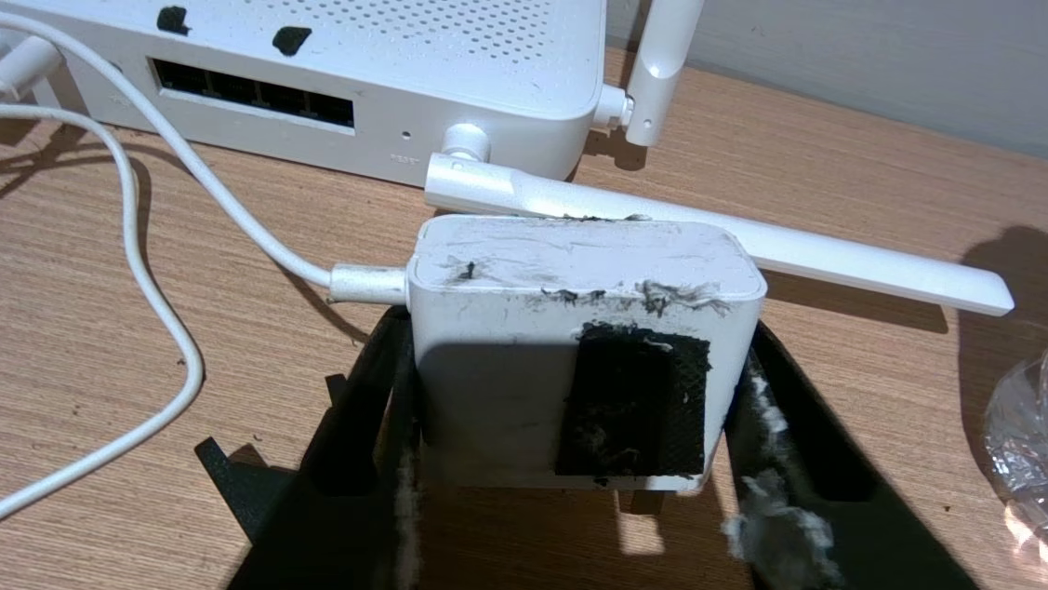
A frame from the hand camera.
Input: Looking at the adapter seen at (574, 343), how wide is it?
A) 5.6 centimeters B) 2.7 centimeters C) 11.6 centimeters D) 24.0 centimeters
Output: A
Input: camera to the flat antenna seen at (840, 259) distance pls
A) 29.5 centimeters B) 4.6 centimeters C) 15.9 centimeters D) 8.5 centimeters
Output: C
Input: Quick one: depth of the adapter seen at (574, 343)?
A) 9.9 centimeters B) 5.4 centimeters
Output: A
